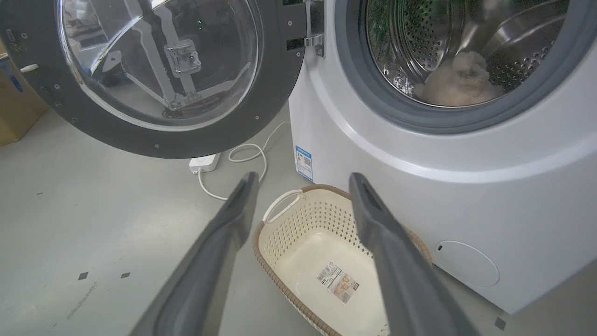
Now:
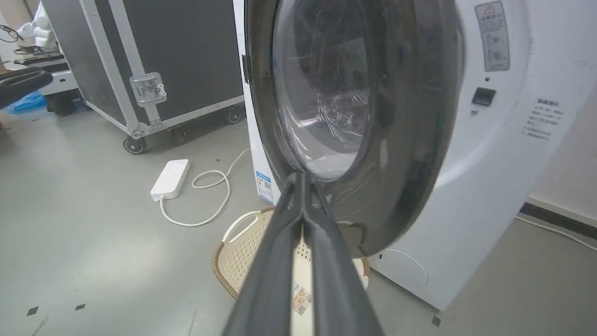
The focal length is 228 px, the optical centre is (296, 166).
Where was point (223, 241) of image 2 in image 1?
[263, 221]
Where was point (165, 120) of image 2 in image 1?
[200, 91]
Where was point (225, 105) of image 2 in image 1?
hidden
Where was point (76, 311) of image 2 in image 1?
[121, 279]
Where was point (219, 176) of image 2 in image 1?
[255, 150]
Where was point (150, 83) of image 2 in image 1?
[184, 51]
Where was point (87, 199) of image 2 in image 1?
[130, 170]
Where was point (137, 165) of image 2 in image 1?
hidden
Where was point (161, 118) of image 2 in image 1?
[196, 89]
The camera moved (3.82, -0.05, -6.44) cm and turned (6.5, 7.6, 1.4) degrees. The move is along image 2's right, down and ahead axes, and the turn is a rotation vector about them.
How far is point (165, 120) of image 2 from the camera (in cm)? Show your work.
In image 1: (200, 91)
Lens distortion: small
With the camera's turn undone = (200, 91) rotated by (-6.5, -7.6, -1.4) degrees = (164, 118)
Disparity in y = 118 - 120 = -2 px, too small to triangulate
Estimated depth ~ 108.0 cm
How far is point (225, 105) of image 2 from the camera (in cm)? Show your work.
In image 1: hidden, so can't triangulate
Estimated depth ~ 132.2 cm
